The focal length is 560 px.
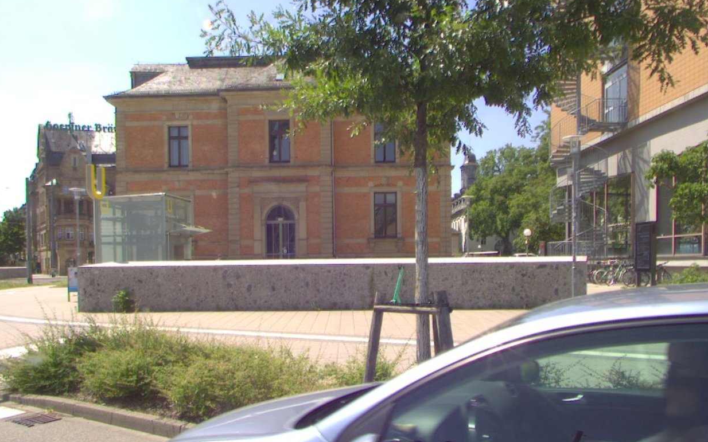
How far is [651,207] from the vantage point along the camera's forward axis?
27751 millimetres

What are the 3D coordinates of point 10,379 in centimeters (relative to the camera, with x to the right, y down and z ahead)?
(-436, 193, 675)

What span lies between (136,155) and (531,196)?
148 feet

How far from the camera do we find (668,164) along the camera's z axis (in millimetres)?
21395

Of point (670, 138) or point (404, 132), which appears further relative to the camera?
point (670, 138)

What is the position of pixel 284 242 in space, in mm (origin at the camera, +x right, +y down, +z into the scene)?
(-4744, 1407, 38035)

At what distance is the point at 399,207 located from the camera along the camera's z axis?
110 ft

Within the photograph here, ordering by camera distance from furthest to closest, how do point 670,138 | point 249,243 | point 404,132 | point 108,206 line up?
point 249,243 > point 670,138 > point 108,206 > point 404,132

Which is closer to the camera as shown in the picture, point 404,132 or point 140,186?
point 404,132

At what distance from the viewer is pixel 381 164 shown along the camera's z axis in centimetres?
3372

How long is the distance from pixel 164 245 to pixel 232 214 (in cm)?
866

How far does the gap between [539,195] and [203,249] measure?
1701 inches

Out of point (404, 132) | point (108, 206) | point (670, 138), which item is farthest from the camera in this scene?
point (670, 138)

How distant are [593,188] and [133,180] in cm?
2566

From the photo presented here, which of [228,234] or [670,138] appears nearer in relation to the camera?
[670,138]

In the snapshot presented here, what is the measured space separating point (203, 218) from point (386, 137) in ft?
96.5

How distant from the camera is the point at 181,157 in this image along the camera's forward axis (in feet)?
111

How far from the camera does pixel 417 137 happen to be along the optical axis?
16.2 feet

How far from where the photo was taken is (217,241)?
33.3 meters

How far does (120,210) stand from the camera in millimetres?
24443

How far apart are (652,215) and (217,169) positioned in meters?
23.1

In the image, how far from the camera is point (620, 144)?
31107 mm

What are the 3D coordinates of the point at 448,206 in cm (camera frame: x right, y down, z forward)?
(549, -78, 3355)
